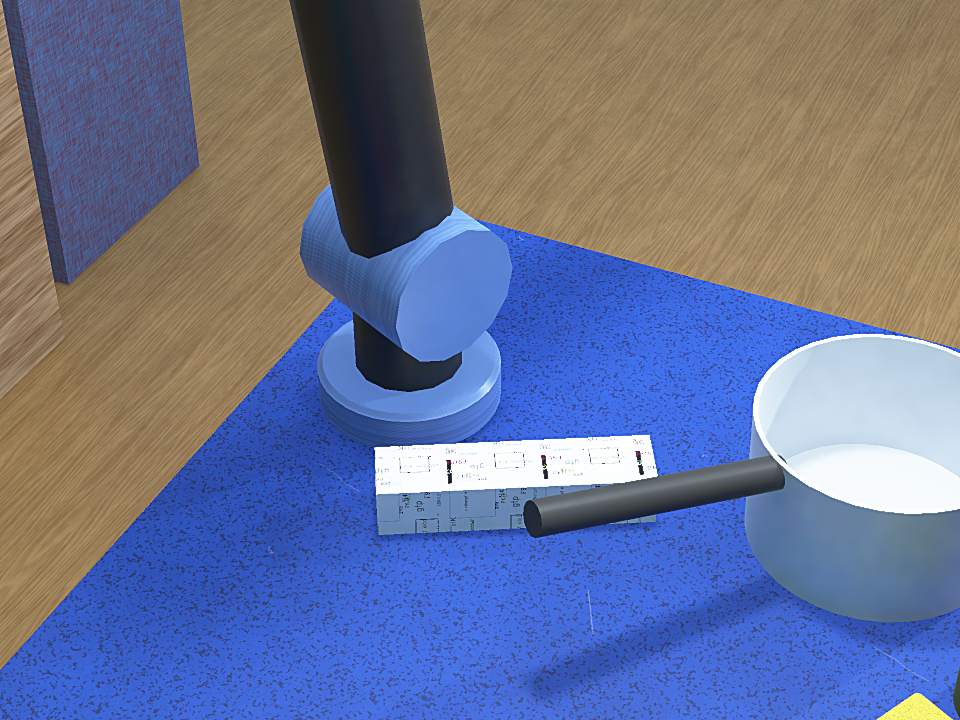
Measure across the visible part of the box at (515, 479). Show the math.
Actual size ≈ 5.6 cm
Opposite edges: (514, 441), (518, 527)
Size in pixels = √((518 − 514)² + (527 − 441)²) = 86 px
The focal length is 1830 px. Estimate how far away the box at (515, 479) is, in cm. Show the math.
Distance from the camera = focal length × actual size ÷ size in pixels = 1830 × 5.6 ÷ 86 = 119.2 cm
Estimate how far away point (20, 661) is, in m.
1.109
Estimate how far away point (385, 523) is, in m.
1.185
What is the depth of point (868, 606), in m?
1.124
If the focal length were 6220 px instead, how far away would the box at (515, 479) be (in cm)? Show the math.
Distance from the camera = focal length × actual size ÷ size in pixels = 6220 × 5.6 ÷ 86 = 405.0 cm
